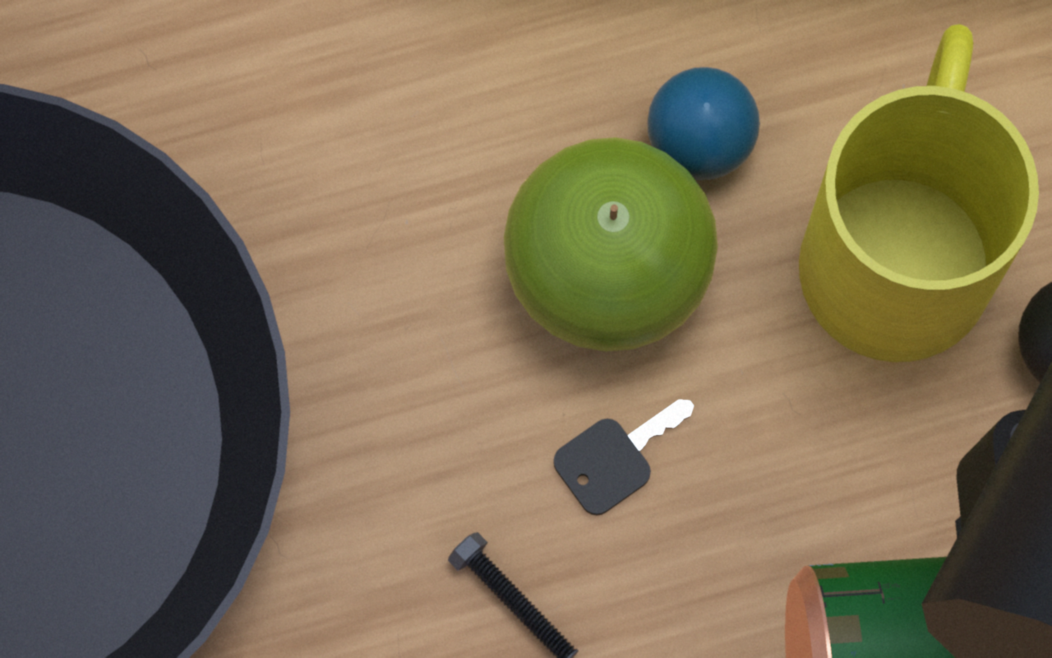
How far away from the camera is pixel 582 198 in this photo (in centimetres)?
100.2

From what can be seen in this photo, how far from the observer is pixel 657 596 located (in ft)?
3.40

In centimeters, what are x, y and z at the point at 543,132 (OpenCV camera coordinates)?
(0.6, -7.1, 107.8)

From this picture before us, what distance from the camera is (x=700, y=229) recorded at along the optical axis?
101.1cm

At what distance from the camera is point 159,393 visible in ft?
3.44

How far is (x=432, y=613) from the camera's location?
103.4 centimetres

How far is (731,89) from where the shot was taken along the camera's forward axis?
41.09 inches

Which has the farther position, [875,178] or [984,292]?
[875,178]

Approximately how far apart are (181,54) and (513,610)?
237mm

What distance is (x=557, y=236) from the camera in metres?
1.00

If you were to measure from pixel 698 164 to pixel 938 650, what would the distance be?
0.23m

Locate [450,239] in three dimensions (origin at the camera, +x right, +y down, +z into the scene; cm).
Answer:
(-2.7, -3.2, 106.8)

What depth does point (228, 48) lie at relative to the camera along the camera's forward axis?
108.6 centimetres

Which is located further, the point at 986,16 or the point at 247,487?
the point at 986,16

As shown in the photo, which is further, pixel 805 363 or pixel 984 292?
pixel 805 363

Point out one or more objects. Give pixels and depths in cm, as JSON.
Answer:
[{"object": "bolt", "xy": [509, 594], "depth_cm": 102.7}, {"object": "mug", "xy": [918, 215], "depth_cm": 106.6}]

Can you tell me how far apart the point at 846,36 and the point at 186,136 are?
24.2 centimetres

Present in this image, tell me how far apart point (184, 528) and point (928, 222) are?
0.932 ft
